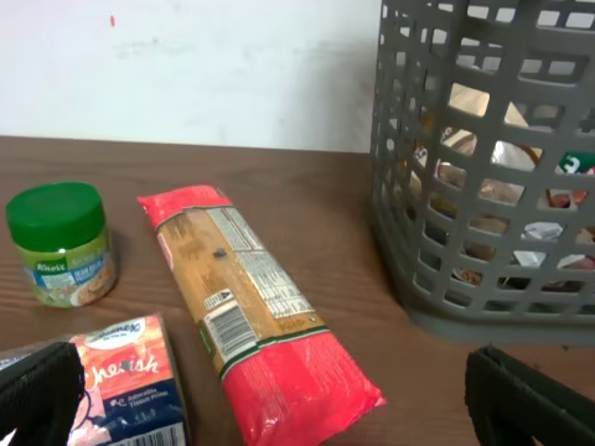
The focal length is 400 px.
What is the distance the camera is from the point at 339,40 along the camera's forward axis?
0.54m

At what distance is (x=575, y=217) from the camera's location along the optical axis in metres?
0.24

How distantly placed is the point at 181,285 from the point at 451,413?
218mm

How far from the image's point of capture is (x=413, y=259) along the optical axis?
1.005 ft

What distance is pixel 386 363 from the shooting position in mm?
300

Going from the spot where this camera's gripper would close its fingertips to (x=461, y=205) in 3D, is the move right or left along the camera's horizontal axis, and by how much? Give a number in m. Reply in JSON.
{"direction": "right", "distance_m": 0.107}

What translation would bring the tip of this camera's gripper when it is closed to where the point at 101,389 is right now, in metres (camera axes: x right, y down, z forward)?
(-0.095, 0.052, 0.105)

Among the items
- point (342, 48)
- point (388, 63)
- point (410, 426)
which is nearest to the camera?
point (410, 426)

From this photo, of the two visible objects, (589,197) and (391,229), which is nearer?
(589,197)

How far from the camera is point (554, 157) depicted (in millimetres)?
219

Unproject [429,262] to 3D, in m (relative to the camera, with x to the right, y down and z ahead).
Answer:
(0.099, 0.029, 0.309)

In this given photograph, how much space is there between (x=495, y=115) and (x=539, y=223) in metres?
0.09

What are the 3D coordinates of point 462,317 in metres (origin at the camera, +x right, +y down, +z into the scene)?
(0.124, 0.071, 0.309)

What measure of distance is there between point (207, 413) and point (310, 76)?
17.99 inches

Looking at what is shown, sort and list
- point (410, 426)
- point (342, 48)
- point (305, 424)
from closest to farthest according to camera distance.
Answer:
point (305, 424)
point (410, 426)
point (342, 48)

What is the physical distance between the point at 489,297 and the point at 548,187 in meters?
0.09

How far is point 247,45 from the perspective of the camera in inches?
21.18

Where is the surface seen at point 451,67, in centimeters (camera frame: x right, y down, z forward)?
(8.4, -8.5, 22.4)

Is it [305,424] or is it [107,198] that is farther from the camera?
[107,198]

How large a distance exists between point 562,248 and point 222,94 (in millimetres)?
460

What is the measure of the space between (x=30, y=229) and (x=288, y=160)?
37.4 centimetres

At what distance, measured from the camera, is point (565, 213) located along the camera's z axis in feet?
0.80

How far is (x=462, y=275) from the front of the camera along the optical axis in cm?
29.8

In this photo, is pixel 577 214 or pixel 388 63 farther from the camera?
pixel 388 63

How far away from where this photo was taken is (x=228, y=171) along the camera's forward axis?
1.774ft

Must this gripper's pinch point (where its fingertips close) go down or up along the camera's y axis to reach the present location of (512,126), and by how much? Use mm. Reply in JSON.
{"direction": "up", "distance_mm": 84}

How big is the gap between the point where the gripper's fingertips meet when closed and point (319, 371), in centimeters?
17.0
